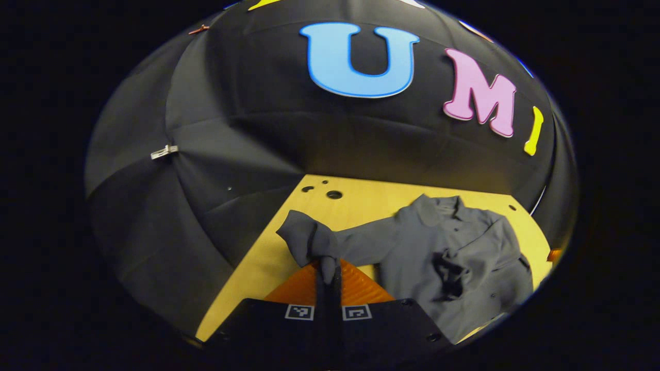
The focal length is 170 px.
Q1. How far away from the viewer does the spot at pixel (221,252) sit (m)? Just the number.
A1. 0.535

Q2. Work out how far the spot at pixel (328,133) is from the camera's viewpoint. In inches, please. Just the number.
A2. 19.2

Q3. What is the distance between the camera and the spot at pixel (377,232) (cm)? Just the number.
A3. 37.5

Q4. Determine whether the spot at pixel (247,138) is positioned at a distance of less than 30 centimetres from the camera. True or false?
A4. False.

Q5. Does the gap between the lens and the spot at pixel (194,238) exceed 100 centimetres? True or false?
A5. False.

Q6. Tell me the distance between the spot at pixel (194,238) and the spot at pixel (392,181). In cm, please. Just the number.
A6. 79.7

